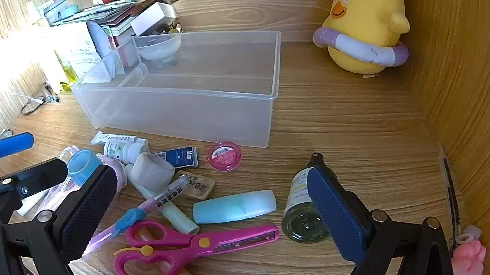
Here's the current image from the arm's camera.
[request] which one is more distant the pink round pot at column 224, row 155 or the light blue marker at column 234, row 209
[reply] pink round pot
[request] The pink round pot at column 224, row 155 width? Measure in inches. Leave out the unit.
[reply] 1.4
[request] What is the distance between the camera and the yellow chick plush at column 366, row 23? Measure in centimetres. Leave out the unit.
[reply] 23.6
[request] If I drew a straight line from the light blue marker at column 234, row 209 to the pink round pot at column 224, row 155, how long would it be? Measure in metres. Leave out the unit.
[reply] 0.063
